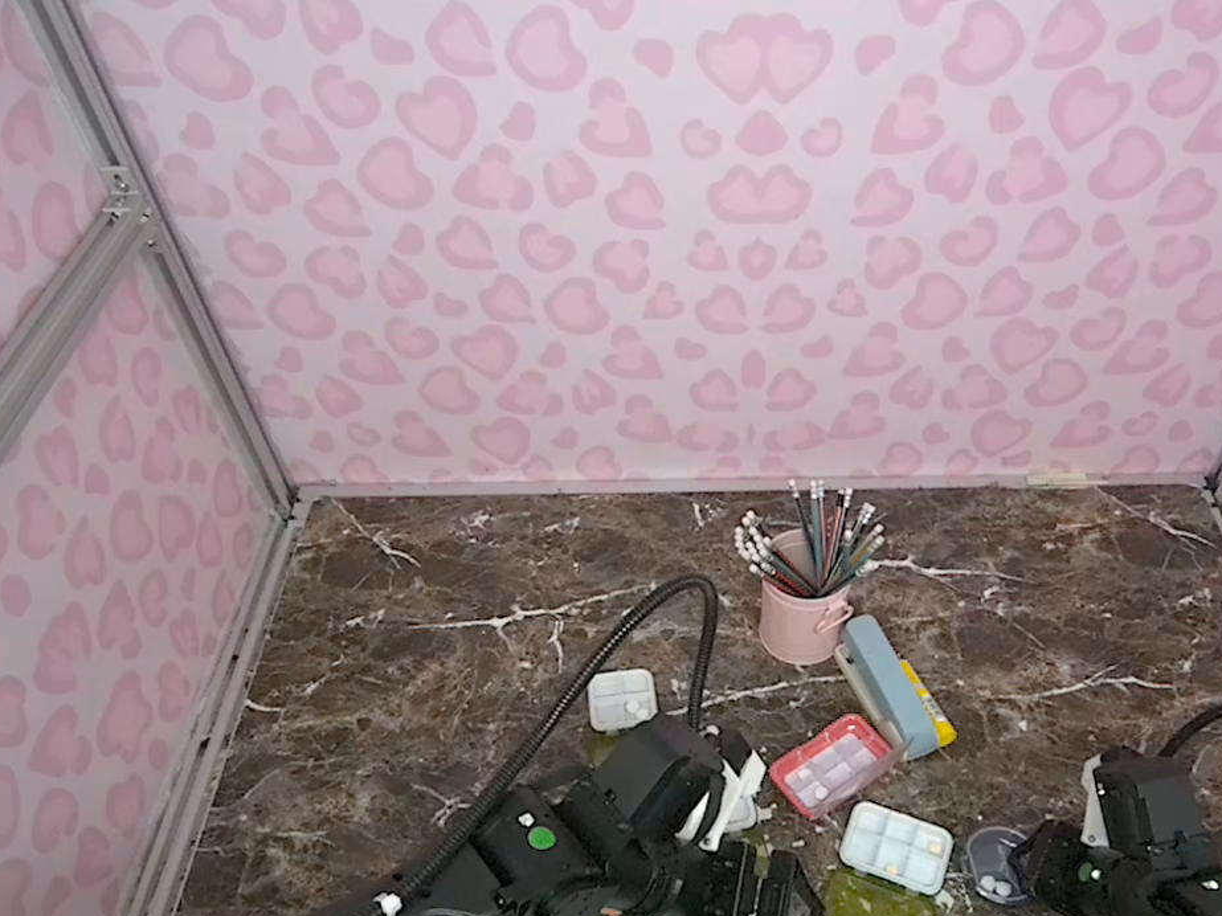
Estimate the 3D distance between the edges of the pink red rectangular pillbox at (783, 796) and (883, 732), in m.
0.121
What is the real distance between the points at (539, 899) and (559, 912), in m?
0.021
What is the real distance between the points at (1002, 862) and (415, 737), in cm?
58.8
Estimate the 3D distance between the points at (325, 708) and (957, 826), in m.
0.656
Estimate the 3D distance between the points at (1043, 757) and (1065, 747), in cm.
2.7
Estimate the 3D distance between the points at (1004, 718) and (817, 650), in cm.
20.4
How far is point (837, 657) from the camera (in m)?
1.060
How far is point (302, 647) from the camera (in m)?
1.092
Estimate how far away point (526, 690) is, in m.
1.053
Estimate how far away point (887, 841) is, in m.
0.923
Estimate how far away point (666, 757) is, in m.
0.589
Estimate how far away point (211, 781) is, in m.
1.006
